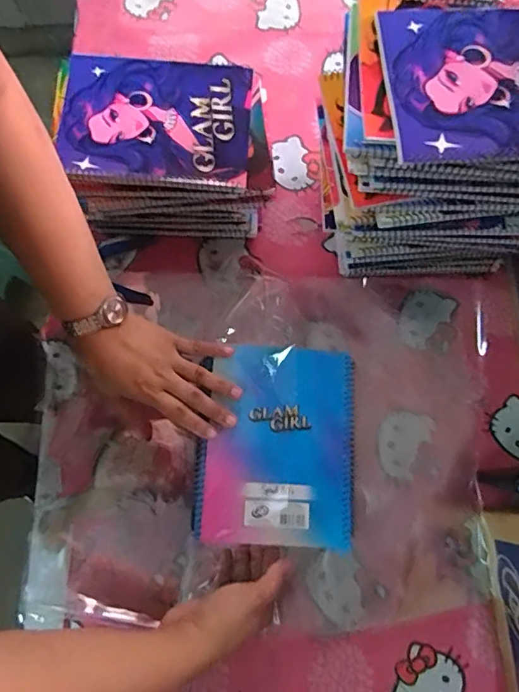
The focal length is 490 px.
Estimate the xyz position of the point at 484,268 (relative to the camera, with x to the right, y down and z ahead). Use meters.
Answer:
(0.278, -0.096, 0.602)

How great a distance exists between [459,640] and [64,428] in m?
0.483

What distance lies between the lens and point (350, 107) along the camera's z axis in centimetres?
41.0

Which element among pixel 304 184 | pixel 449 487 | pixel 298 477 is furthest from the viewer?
pixel 304 184

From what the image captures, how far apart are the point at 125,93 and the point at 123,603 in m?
0.540

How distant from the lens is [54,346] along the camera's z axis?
1.867ft

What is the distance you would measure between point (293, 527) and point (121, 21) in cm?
72.2

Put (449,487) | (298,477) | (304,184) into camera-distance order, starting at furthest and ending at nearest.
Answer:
(304,184)
(449,487)
(298,477)

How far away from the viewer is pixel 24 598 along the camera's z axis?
485 millimetres

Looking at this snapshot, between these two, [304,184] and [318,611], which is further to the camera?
[304,184]

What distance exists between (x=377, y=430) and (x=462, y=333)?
162 millimetres

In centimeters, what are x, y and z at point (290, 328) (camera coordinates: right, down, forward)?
(3.9, -2.1, 60.3)

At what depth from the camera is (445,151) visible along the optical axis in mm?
388

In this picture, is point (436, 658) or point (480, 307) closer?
point (436, 658)

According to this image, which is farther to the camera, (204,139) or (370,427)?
(370,427)

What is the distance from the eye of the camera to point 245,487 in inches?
19.08

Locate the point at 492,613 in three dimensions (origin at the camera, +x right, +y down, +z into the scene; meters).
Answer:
(0.248, 0.284, 0.518)

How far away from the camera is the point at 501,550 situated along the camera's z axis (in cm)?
49.7

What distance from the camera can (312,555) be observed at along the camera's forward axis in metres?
0.528

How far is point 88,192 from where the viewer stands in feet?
1.651

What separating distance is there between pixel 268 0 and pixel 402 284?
1.547 ft

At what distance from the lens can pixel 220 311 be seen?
23.65 inches

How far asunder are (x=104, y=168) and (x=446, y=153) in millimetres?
326
